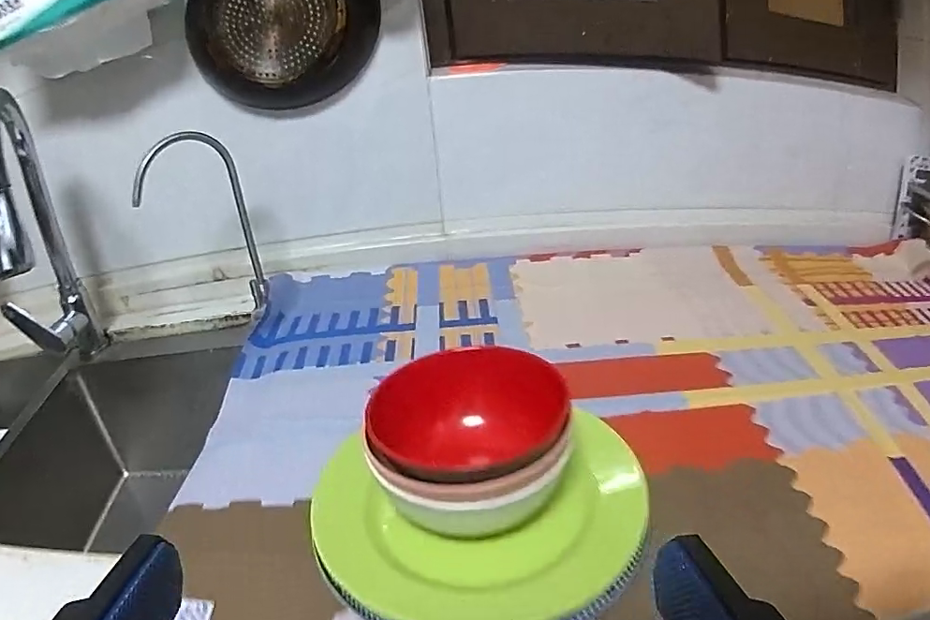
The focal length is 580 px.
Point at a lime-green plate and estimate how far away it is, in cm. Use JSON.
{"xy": [509, 590], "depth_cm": 29.2}
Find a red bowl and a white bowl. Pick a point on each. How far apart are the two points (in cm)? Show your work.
Red bowl: at (463, 412), depth ≈ 35.8 cm
White bowl: at (452, 518), depth ≈ 30.2 cm
Difference across the image ≈ 5.4 cm
Depth difference = 35.8 - 30.2 = 5.6 cm
Distance = √(difference across the image² + depth difference²) = √(5.4² + 5.6²) = 7.8 cm
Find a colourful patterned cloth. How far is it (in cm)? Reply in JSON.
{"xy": [796, 400], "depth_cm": 40.9}
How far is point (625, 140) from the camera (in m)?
0.609
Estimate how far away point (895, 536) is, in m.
0.277
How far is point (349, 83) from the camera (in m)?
0.580
